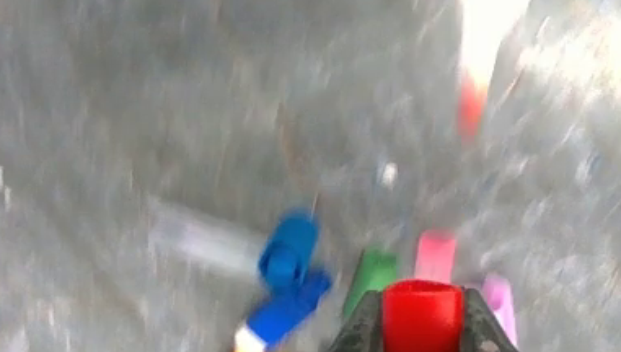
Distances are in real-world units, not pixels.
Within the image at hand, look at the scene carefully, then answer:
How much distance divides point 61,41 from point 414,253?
0.13 meters

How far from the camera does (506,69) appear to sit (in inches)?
8.61

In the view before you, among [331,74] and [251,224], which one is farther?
[251,224]

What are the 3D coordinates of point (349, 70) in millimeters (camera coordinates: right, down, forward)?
(13, -33, 227)

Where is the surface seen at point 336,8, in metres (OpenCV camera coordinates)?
(0.009, -0.051, 0.222)

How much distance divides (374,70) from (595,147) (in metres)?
0.08

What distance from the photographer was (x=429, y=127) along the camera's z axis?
229 mm

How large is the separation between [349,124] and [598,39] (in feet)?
0.28

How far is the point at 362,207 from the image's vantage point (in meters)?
0.24

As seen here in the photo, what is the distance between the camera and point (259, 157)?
0.24 metres

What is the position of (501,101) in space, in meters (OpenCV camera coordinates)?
(0.062, -0.024, 0.222)

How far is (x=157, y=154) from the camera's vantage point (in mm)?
247

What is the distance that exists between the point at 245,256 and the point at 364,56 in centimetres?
8.2

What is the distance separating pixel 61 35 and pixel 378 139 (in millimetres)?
105

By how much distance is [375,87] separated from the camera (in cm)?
22.8

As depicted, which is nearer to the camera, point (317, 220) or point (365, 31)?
point (365, 31)

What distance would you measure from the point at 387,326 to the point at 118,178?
161mm

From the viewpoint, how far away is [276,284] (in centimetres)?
24.6

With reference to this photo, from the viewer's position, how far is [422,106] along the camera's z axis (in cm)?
22.7

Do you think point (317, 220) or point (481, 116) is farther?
point (317, 220)

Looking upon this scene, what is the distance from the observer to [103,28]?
0.24m
